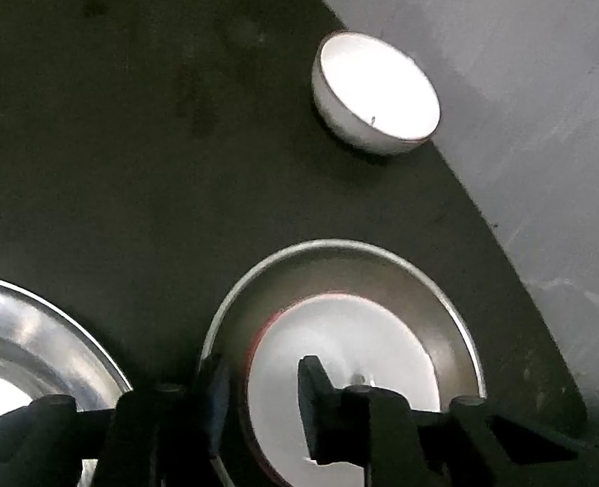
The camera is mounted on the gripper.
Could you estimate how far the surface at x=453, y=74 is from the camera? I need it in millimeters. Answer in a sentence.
The depth of the surface at x=453, y=74 is 325mm.
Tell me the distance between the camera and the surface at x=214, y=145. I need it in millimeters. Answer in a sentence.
Seen from the camera, the surface at x=214, y=145 lies at a depth of 275mm.
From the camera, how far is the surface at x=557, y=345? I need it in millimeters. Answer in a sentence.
Looking through the camera, the surface at x=557, y=345 is about 325mm away.
